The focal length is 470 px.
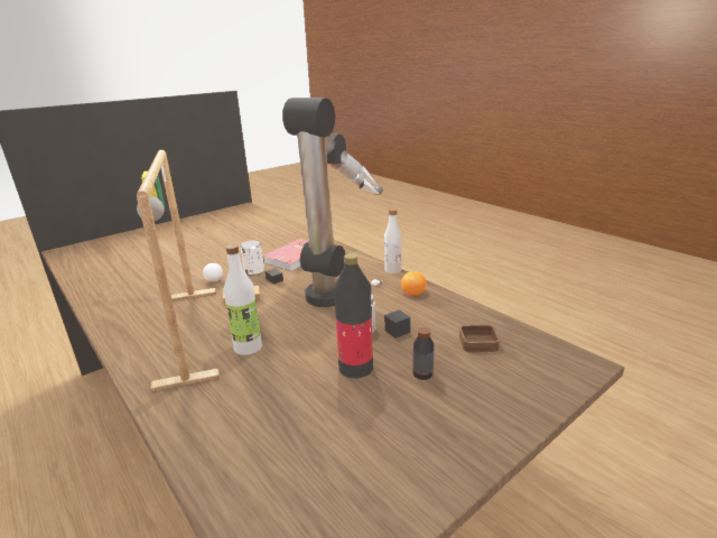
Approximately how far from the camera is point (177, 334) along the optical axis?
1.104 meters

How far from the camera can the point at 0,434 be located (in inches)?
76.17

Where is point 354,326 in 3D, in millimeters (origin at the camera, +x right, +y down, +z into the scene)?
(-9, 135, 1096)

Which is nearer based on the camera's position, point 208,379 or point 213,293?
point 208,379

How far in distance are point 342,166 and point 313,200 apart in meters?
0.330

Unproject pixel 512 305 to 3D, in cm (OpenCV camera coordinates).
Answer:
(90.1, 21.3, 274.3)

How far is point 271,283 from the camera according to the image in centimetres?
165.2

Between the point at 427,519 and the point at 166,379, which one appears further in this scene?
the point at 166,379

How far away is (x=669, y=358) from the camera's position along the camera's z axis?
224.2cm

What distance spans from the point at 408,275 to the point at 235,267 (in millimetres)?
574

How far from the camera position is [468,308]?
1446 mm

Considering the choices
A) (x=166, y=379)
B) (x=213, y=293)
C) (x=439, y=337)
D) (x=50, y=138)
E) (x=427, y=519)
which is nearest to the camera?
(x=427, y=519)

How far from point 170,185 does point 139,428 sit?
0.719 metres

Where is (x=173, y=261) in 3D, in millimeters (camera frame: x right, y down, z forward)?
(-733, -29, 1856)

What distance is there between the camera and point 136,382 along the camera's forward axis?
117.3 cm

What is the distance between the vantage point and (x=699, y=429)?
1.827 meters

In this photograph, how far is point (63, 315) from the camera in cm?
213.4

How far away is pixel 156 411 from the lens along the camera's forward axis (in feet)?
3.526

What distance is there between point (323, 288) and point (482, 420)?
659 millimetres

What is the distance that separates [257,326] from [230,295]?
123 millimetres

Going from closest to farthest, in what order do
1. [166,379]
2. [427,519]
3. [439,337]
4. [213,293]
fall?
1. [427,519]
2. [166,379]
3. [439,337]
4. [213,293]

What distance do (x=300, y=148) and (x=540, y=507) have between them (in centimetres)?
137.4

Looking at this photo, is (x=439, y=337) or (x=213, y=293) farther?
(x=213, y=293)
